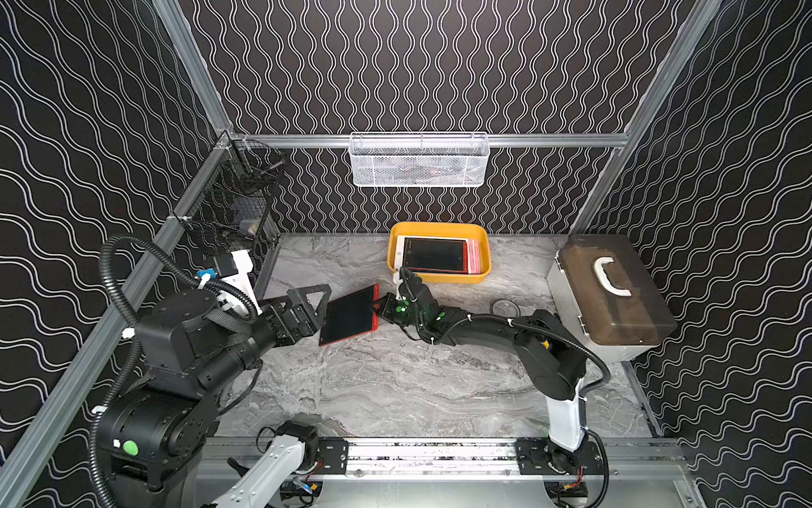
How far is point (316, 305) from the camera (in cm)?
103.0
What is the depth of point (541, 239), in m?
1.220
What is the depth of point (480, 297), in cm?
105.3
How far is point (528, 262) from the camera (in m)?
1.156
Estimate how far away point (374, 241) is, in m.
1.202
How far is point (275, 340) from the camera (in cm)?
43.1
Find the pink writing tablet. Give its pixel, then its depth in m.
(474, 260), 1.125 m
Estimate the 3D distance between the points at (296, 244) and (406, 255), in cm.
43.3
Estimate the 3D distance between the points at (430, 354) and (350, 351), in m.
0.236
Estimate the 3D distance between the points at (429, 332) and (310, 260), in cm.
63.7
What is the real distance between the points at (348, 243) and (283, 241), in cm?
25.6
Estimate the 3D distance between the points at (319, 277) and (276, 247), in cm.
25.3
